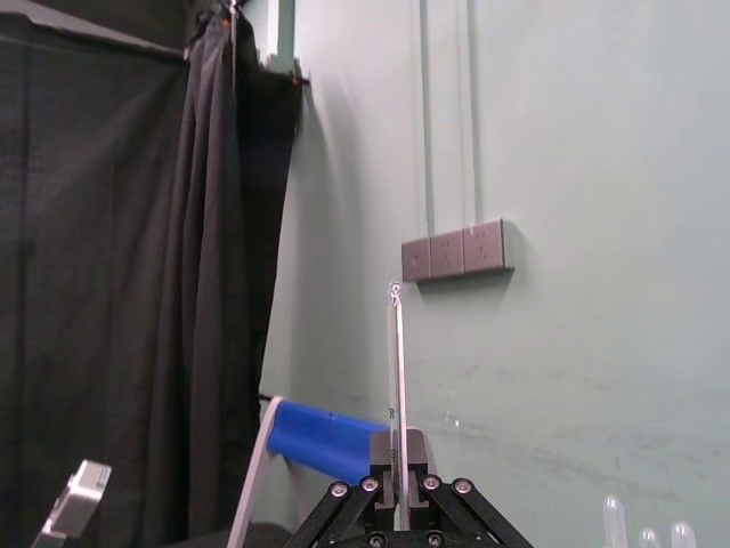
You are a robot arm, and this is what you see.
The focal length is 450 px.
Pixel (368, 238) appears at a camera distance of 45.2 inches.
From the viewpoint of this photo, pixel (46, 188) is 44.0 inches away.
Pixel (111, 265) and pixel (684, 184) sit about 48.9 inches from each other.
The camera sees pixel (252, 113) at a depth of 53.6 inches.
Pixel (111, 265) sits 45.9 inches from the camera.
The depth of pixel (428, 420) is 37.3 inches.
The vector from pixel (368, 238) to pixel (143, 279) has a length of 24.0 inches.
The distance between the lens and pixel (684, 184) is 23.9 inches.
